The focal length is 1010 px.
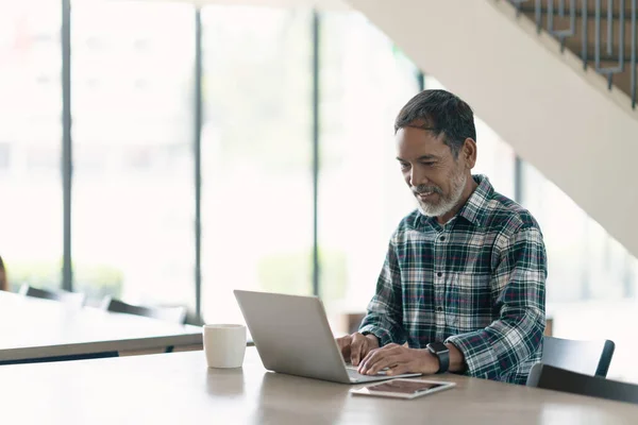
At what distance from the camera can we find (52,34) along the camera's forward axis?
6992 millimetres

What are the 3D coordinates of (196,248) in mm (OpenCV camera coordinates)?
(-899, 261, 7418)

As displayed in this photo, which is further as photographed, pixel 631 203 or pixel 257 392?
pixel 631 203

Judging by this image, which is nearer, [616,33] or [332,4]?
[616,33]

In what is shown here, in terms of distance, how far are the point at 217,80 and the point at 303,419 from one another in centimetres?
585

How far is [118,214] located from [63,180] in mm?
460

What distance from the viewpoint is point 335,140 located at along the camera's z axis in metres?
7.79

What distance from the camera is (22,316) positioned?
350cm

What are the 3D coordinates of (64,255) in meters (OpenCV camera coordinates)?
(-1.77, 0.30, 7.05)

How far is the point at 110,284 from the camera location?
284 inches

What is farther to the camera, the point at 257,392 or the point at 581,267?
the point at 581,267

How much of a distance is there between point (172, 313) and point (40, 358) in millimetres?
798

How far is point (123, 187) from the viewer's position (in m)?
7.22

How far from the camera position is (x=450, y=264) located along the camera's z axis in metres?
2.70

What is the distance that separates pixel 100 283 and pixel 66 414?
18.1 feet

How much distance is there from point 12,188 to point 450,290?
16.1ft

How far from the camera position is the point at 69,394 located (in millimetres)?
1968

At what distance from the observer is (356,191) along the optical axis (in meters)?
7.87

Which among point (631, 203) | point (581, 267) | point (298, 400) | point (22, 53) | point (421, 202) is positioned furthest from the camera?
point (581, 267)

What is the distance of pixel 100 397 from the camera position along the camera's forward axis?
6.32 feet

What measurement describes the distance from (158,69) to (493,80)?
3.31 m

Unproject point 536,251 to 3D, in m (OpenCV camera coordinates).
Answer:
(0.55, 0.10, 2.54)

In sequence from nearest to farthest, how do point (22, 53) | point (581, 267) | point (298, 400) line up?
1. point (298, 400)
2. point (22, 53)
3. point (581, 267)
